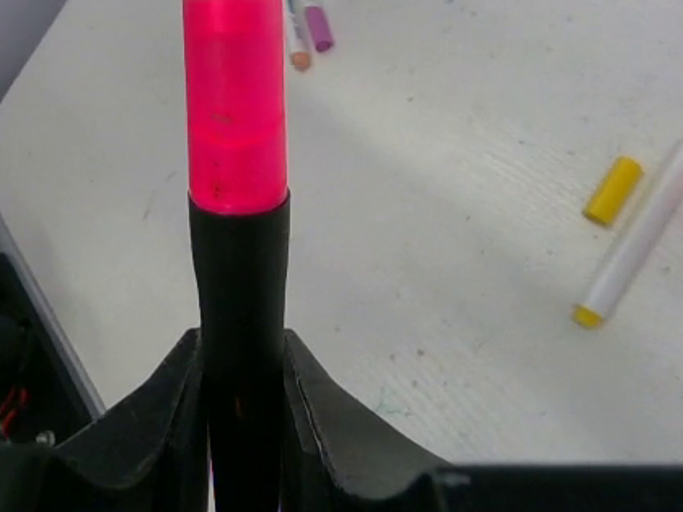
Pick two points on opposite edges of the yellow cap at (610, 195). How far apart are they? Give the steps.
Actual size ≈ 3.2 cm
Opposite edges: (594, 221), (633, 160)
Apparent size = √((633 − 594)² + (221 − 160)²) = 72 px
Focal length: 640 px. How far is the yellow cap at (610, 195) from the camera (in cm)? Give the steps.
Distance from the camera = focal length × actual size ÷ apparent size = 640 × 3.2 ÷ 72 = 28.4 cm
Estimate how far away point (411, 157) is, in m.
0.363
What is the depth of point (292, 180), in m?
0.407
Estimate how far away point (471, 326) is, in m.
0.320
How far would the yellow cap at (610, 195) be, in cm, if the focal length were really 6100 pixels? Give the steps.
Distance from the camera = focal length × actual size ÷ apparent size = 6100 × 3.2 ÷ 72 = 271.1 cm
